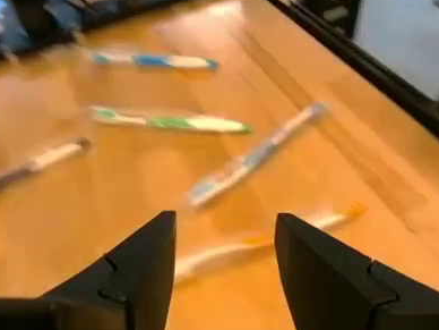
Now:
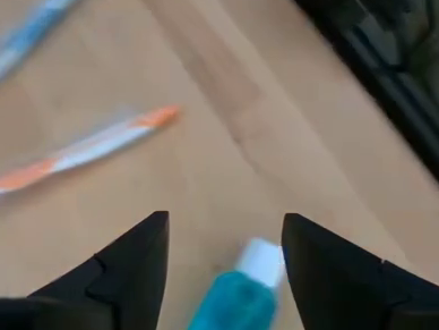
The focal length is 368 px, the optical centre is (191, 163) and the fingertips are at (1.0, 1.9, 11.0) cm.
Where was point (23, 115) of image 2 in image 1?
[254, 203]
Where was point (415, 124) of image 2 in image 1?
out of view
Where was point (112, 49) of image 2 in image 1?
[311, 168]
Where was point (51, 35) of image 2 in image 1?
[269, 159]
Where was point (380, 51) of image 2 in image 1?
out of view
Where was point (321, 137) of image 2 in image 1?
out of view
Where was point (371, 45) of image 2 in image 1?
out of view
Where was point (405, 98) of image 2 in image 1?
out of view
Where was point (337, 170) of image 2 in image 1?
out of view
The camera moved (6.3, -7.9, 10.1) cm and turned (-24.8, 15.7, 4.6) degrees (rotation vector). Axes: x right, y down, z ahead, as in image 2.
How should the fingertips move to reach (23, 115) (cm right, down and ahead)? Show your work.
Match in image 1: (254, 203)
Lens distortion: small
Corrected for the turn = (254, 203) rotated by (24.8, -15.7, -4.6) degrees = (148, 37)
Disparity in x = 148 − 23 = 125 px
Pixels from centre = 148 − 191 = -43 px
Depth = (focal length × move right − pixels from centre × move ahead) ÷ disparity = (368 × 6.3 − (-43) × 10.1) ÷ 125 = (2318.4 − (-434.3)) ÷ 125 = 2752.7 ÷ 125 = 22.0 cm
Right of the camera = (x − centre x) × depth ÷ focal length = (23 − 191) × 22.0 ÷ 368 = -10.0 cm
Down from the camera = (y − centre y) × depth ÷ focal length = (115 − 163) × 22.0 ÷ 368 = -2.9 cm
From the fingertips = (right, down, depth) − fingertips = (-10.0, -2.9, 22.0) − (1.0, 1.9, 11.0) = (-11.0, -4.8, 11.0) cm
If I closed now, would that point be between the fingertips? no
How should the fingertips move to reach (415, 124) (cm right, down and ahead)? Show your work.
Match in image 1: out of view, so can't triangulate
Estimated depth ≈ 22.4 cm
Right of the camera ≈ 13.8 cm
Down from the camera ≈ -2.4 cm
From the fingertips = (right, down, depth) − fingertips = (13.8, -2.4, 22.4) − (1.0, 1.9, 11.0) = (12.8, -4.3, 11.4) cm
If I closed now, would that point be between the fingertips? no
